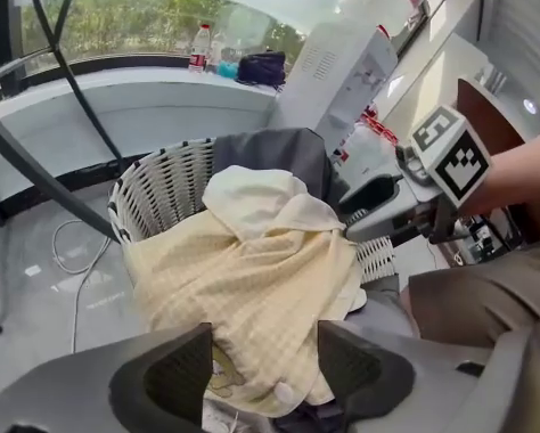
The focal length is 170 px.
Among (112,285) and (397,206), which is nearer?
(397,206)

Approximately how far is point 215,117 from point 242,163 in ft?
1.91

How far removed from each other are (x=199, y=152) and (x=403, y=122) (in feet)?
6.75

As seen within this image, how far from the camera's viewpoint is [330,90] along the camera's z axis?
0.60 meters

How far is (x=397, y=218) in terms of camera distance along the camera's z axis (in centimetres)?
17.9

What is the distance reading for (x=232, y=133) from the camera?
821 millimetres

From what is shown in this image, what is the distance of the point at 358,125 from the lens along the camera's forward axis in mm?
1033

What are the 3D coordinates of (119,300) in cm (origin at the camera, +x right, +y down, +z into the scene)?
(-46.5, 23.9, 38.0)

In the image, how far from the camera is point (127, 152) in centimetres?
55.0

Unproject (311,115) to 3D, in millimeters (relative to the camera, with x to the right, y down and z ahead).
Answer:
(175, -434, 690)

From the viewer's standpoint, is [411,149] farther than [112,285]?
No

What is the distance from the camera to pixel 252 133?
0.29 meters

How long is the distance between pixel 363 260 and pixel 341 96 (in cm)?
65.0

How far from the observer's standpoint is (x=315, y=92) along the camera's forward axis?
64.7 centimetres

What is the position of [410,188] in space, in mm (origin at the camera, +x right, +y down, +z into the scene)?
(172, -40, 179)

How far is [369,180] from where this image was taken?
0.25 m

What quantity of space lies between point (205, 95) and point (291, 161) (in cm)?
55.9

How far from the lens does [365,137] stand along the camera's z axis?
40.03 inches

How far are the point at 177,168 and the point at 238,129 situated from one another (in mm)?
683

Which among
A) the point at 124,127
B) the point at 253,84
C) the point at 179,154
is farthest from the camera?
the point at 253,84

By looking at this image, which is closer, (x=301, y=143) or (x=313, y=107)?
(x=301, y=143)

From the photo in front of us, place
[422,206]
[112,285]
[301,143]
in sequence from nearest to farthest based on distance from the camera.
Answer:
[422,206] → [301,143] → [112,285]

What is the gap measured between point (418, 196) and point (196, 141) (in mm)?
302
